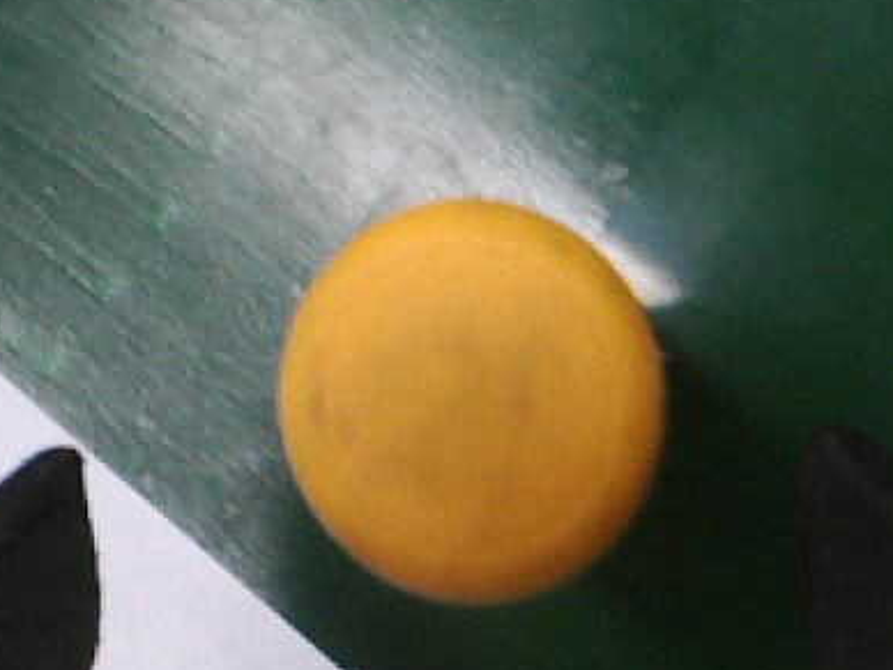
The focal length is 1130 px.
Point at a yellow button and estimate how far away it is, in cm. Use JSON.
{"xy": [472, 369], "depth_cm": 11.4}
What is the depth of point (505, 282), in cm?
11.5
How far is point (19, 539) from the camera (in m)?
0.094
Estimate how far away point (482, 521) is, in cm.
11.2
